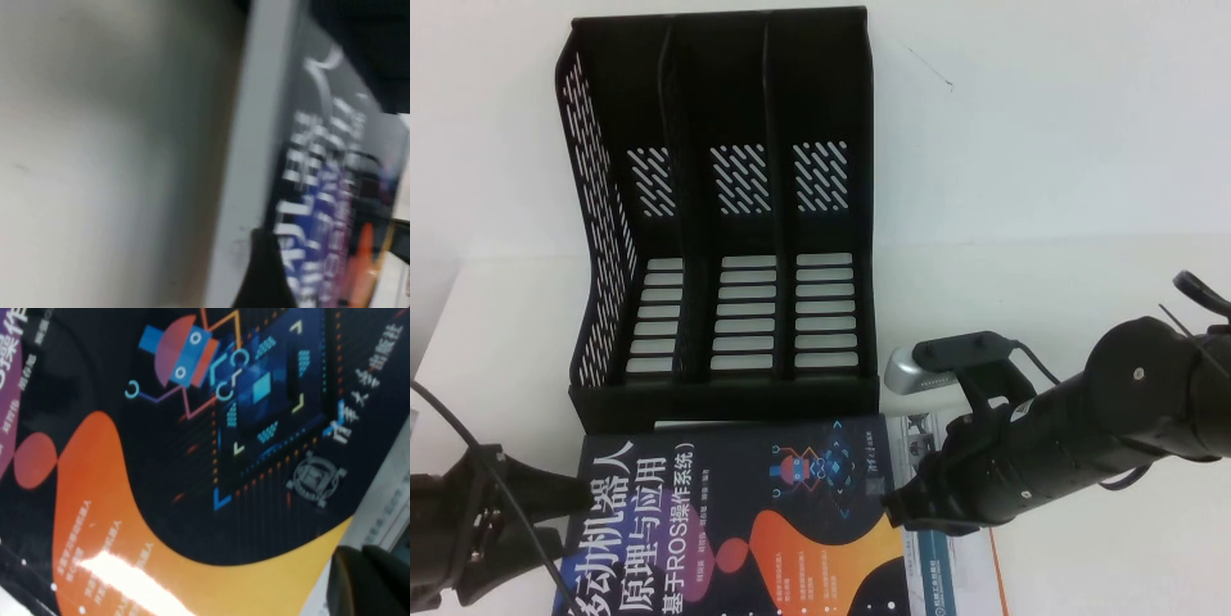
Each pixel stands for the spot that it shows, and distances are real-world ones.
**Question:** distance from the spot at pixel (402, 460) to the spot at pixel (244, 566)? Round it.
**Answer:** around 0.07 meters

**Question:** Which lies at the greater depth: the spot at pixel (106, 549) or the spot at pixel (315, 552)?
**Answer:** the spot at pixel (106, 549)

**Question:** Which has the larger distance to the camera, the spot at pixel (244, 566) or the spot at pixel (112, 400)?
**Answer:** the spot at pixel (112, 400)

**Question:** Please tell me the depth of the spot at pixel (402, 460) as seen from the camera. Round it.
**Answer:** around 0.13 meters

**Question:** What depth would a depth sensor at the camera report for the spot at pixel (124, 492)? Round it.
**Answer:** around 0.17 meters

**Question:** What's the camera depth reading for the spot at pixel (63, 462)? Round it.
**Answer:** around 0.19 meters

